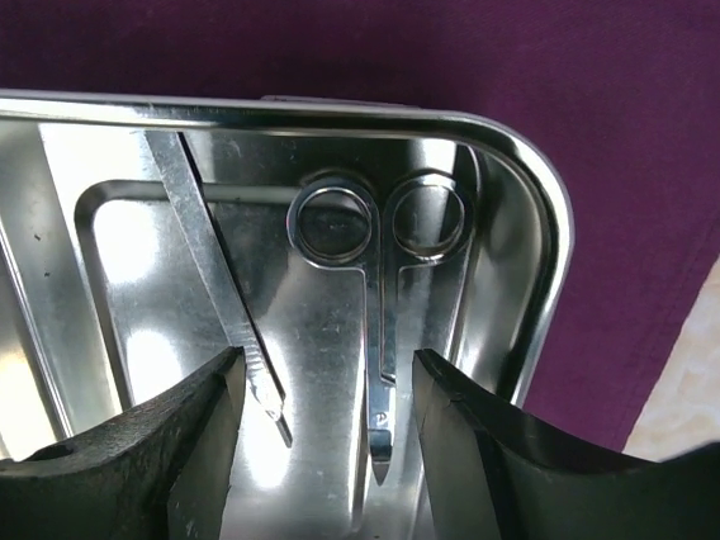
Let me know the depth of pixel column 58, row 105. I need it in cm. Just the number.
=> 8.6
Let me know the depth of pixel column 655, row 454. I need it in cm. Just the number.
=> 20.6
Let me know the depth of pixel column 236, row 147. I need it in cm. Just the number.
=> 13.5
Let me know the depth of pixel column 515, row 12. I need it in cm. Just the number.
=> 12.1
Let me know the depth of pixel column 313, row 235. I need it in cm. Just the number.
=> 14.9
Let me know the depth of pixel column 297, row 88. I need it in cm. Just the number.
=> 12.8
